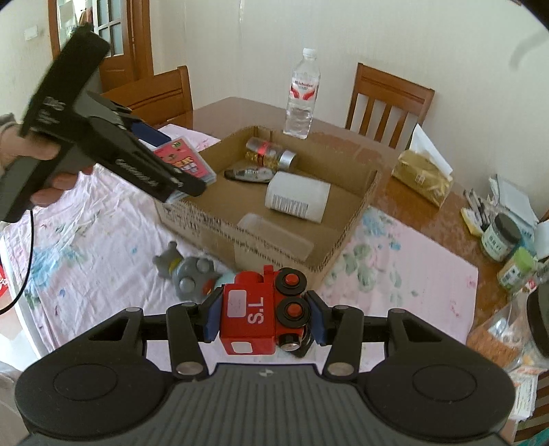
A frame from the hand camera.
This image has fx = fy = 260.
Could you work out the distance between the jar near column 271, row 155 and the red toy truck near column 266, row 313? Tell me briefly. Around 35.2 cm.
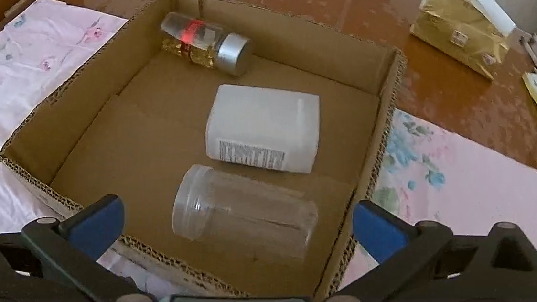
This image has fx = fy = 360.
Could you work out the distance between the cardboard box near column 123, row 127 and the white container near column 258, row 127? Tell me briefly. Around 13.3 cm.
